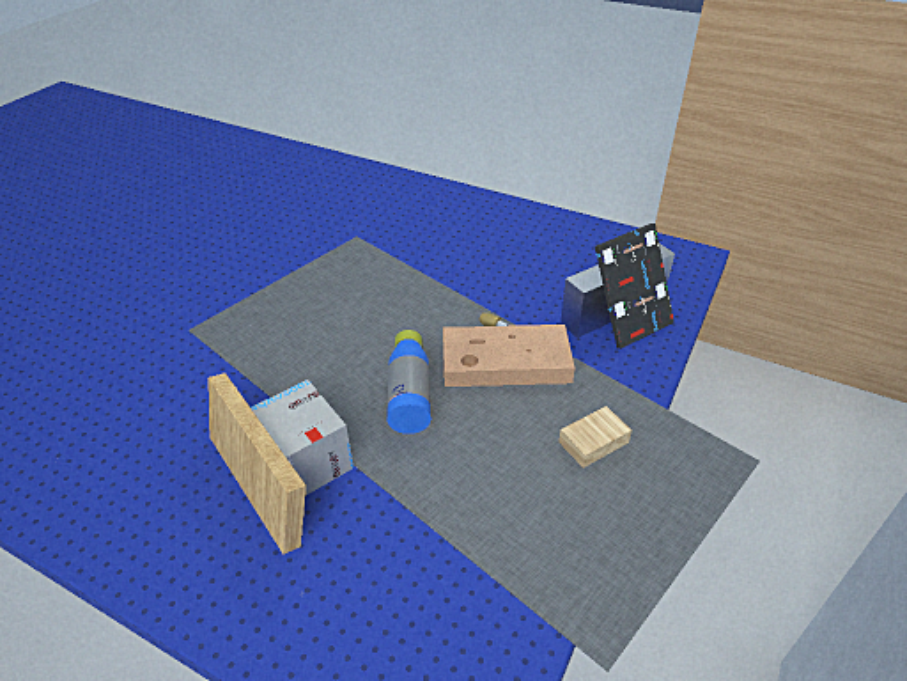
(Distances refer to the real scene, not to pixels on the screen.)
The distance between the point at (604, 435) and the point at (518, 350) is 13.6 cm.
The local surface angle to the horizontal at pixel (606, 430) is 1°.
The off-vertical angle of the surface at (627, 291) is 29°.
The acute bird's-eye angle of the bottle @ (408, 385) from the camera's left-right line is 87°.
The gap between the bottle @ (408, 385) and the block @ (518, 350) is 1.5 cm.
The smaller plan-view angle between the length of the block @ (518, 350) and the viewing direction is 89°.
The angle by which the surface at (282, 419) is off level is 0°.
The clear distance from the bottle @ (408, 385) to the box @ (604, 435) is 12.4 cm.
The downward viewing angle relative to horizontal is 42°.
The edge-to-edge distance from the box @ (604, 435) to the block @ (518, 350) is 5.6 cm.
